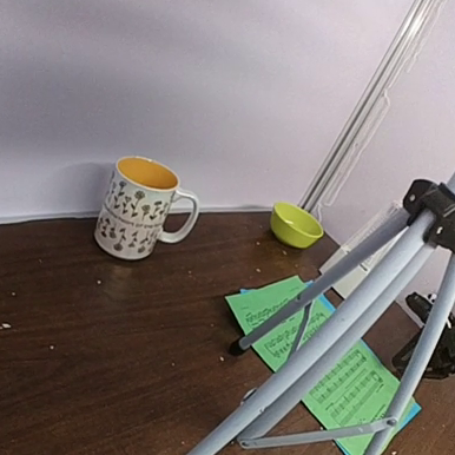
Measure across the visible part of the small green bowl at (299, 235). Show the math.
Physical size ≈ 10.2 cm
Edges: (271, 215), (319, 239)
Size in pixels = √((319 - 271)² + (239 - 215)²) = 54 px
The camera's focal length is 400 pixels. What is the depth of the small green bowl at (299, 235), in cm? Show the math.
Distance = focal length × physical size / size in pixels = 400 × 10.2 / 54 = 75.6 cm
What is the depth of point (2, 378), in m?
0.340
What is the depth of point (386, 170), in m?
0.829
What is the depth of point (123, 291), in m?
0.495
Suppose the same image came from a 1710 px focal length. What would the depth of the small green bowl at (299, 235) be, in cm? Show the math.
Distance = focal length × physical size / size in pixels = 1710 × 10.2 / 54 = 323.0 cm
